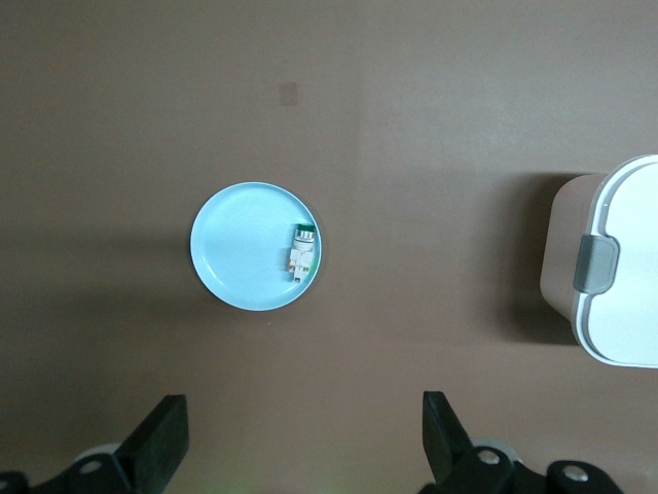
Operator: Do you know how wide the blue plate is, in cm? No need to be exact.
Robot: About 19 cm
